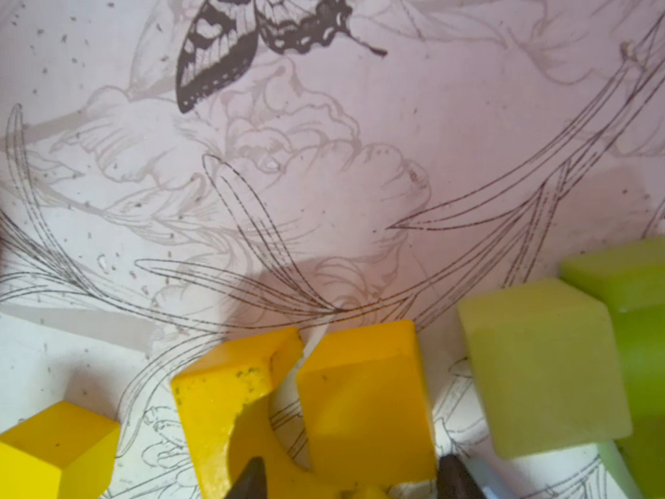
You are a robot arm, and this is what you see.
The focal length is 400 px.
If an outpainting tool extended the scene outward past the yellow arch block at 225,385, away from the yellow cube at 363,392, which border would grow, left or right?
left
Would it be a mistake to describe the yellow arch block at 225,385 as being to the right of the small yellow block at 51,459 in this photo?
no
To approach the yellow cube at 363,392 from the side facing the small yellow block at 51,459, do I come in from the left or right, in the camera view?
left
